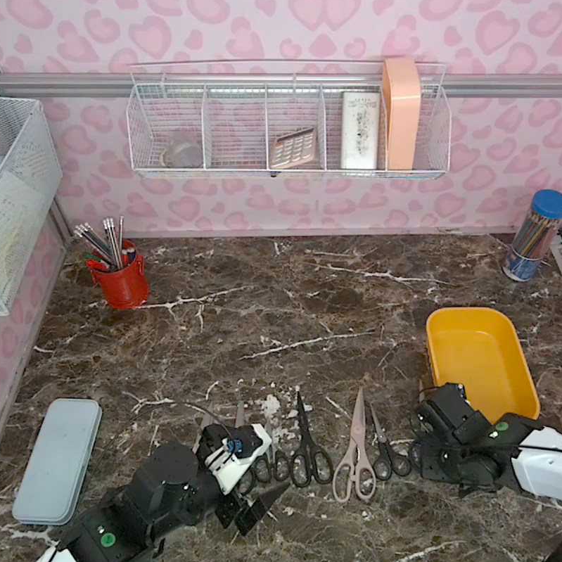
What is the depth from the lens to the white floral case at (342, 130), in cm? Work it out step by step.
Actual span ≈ 13.7 cm
Edge pixels: (342, 169), (343, 91)
Span in the image = √((343 − 342)² + (169 − 91)²) = 78 px
Focal length ≈ 530 px
Distance from the camera = focal length × actual span / span in the image = 530 × 13.7 / 78 = 93.1 cm
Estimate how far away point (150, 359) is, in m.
1.03
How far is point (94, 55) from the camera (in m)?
0.95
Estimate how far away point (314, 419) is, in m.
0.94
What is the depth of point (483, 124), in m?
1.06
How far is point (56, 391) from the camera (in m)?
0.98
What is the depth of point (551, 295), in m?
1.11
